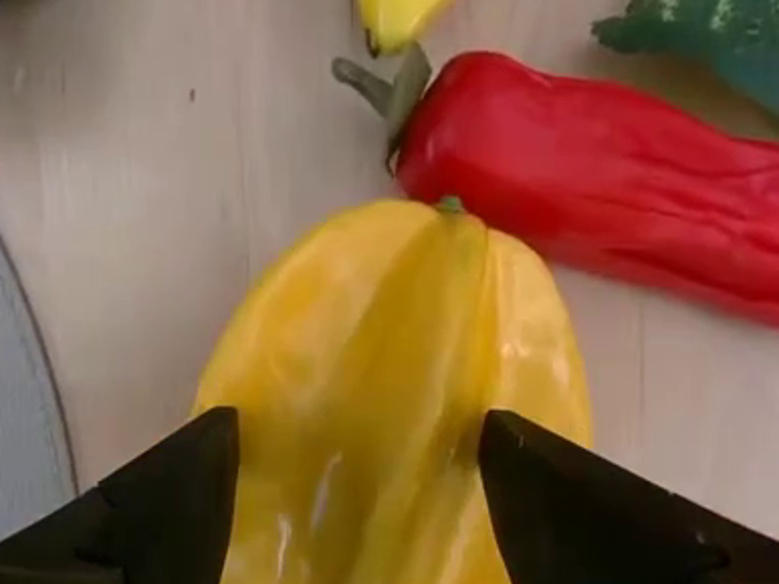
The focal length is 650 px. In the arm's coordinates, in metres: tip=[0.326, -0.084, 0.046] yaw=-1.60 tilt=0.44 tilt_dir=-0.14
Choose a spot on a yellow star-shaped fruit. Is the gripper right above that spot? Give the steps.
Yellow star-shaped fruit: pixel (396, 419)
Where the gripper would land: (361, 448)
Offset right in the image ~ 0.005 m
Offset up in the image ~ 0.005 m
Image right, in the arm's axes = (cos(yaw), sin(yaw)) = (cos(-1.60), sin(-1.60)) = (-0.029, -1.000)
Image up, in the arm's axes = (-sin(yaw), cos(yaw)) = (1.000, -0.029)
Move = offset right * image right + offset up * image up = 0.005 * (-0.029, -1.000) + 0.005 * (1.000, -0.029) = (0.005, -0.005) m
Goal = tip + move = (0.326, -0.084) + (0.005, -0.005) = (0.331, -0.089) m
Distance to move = sqrt(0.005**2 + (-0.005)**2) = 0.007 m
Lined up (within 0.02 m)? 0.007 < 0.02, so yes
